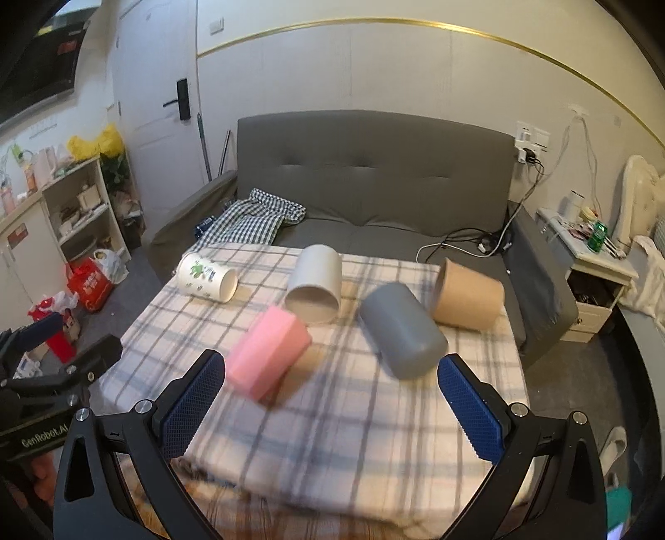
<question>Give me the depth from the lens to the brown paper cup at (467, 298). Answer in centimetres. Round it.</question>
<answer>28</answer>
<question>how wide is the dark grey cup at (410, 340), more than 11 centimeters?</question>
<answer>No</answer>
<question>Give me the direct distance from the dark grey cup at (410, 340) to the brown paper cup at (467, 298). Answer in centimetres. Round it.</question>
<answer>10</answer>
